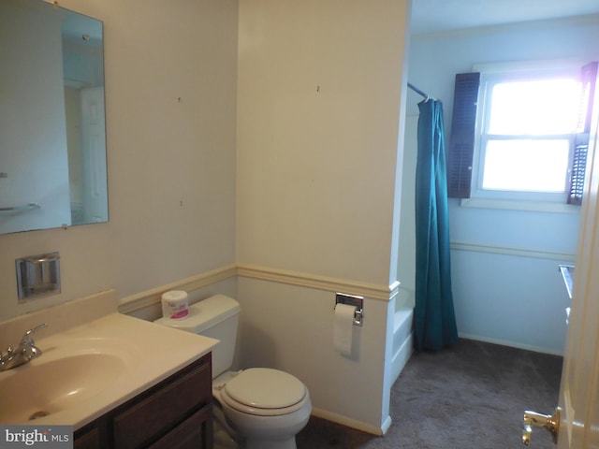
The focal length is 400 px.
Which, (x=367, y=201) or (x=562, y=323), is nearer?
(x=367, y=201)

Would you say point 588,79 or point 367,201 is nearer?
point 367,201

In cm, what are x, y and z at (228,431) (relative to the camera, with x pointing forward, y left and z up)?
(194, 35, -101)

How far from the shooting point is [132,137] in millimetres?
1677

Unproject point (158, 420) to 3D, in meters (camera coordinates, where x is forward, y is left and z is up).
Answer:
(1.21, 0.43, -0.60)

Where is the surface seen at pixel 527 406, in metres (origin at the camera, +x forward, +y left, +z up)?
(2.45, -1.41, -1.12)

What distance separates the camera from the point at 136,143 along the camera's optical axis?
1.70 meters

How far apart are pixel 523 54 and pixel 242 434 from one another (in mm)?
3221

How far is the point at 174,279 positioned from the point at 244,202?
25.3 inches

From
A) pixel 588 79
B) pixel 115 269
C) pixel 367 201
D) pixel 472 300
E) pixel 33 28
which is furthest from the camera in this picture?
pixel 472 300

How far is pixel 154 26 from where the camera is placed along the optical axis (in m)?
1.72

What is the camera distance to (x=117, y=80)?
5.22 feet

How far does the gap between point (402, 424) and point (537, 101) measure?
2585 millimetres

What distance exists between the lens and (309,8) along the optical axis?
81.7 inches

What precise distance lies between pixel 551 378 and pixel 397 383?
1092 millimetres

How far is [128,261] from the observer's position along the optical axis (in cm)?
172

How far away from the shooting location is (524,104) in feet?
10.3

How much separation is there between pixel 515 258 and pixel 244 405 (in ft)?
8.26

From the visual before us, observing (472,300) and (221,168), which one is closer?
(221,168)

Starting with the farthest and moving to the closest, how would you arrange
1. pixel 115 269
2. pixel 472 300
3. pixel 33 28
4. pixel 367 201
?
1. pixel 472 300
2. pixel 367 201
3. pixel 115 269
4. pixel 33 28

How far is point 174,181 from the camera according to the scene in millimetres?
1899

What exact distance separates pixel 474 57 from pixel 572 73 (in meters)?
0.70

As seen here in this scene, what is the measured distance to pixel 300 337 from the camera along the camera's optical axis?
7.59ft
